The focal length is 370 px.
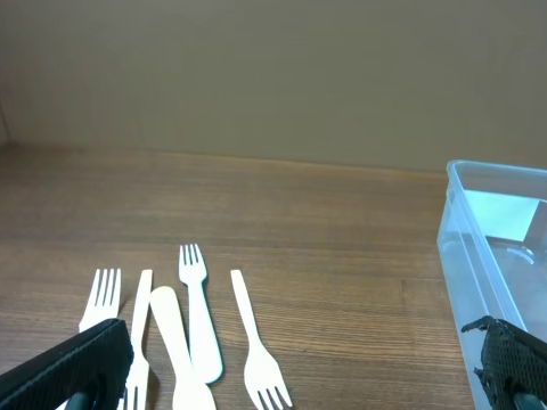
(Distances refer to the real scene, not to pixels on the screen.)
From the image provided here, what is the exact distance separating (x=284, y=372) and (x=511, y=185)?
12.27 inches

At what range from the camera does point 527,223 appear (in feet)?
1.30

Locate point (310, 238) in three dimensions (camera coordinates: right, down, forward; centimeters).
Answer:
(4.4, 3.9, 42.9)

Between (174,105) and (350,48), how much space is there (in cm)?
28.7

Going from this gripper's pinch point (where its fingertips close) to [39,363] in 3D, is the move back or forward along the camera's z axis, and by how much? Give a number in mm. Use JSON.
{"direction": "back", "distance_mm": 22}

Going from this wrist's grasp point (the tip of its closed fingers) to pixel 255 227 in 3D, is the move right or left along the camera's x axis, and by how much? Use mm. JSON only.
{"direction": "left", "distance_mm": 28}

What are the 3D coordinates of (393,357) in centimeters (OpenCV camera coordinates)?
(9.7, 12.2, 28.8)

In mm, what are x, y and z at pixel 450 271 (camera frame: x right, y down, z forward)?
(179, 67, 358)

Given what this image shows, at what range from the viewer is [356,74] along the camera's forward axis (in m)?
0.54

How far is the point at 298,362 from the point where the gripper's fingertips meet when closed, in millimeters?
210

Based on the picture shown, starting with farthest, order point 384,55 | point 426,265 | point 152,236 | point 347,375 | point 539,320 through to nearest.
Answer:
point 384,55
point 152,236
point 426,265
point 539,320
point 347,375

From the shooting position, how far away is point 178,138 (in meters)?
0.64

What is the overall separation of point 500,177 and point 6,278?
50.8 cm

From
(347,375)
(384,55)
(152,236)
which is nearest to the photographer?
(347,375)

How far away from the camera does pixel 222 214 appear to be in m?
0.47

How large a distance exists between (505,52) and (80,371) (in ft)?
1.99

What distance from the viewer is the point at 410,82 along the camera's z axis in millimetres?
533

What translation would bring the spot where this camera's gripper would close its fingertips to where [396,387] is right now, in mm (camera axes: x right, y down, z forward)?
(82, 101, 170)

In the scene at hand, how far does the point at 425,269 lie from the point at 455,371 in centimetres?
12.6

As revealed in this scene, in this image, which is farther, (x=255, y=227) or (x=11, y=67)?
(x=11, y=67)

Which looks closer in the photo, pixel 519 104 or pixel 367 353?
pixel 367 353

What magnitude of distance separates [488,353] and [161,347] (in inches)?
10.32

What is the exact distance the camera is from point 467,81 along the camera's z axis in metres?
0.52

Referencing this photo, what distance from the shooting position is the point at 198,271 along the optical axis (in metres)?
0.37

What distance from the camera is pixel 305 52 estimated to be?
53.5 cm

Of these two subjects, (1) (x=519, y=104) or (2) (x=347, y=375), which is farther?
(1) (x=519, y=104)

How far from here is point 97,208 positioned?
1.574 ft
